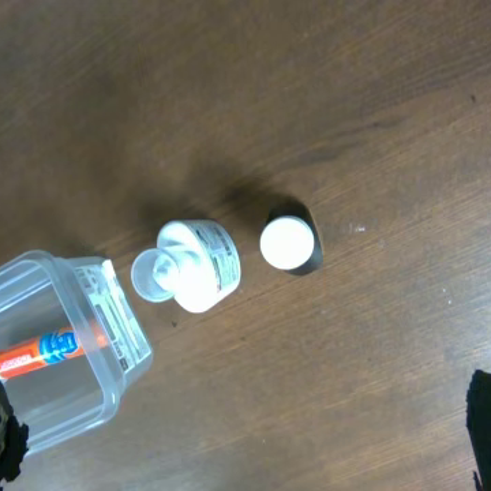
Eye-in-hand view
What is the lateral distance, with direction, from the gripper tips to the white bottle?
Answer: Left 2.2cm
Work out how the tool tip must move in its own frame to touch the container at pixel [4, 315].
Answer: Left 21.8cm, then down 17.7cm, then forward 29.7cm
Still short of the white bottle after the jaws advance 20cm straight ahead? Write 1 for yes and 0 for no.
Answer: 0
